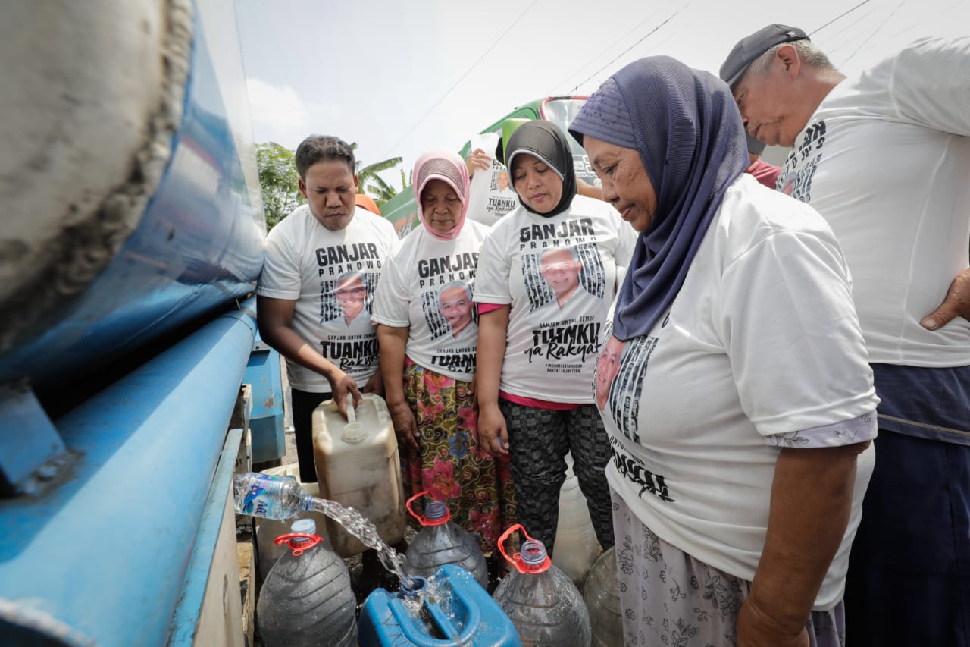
Along the camera's viewing axis, the gray baseball cap is 4.3 ft out.
The depth at the clear plastic water jug at [359, 469] is 4.8 ft.
From the camera's viewpoint, the closer of the blue plastic jerry can at [436, 614] and the patterned trousers is the blue plastic jerry can.
The distance from the camera to the plastic water bottle at [541, 598] minus the distance to the white campaign t-shirt at [738, 381] comes out to 1.4 ft.
Of the surface at [746, 310] and the surface at [559, 437], the one with the larger depth is the surface at [559, 437].
In the comparison between the surface at [758, 251] and the surface at [558, 172], the closer to the camera is the surface at [758, 251].
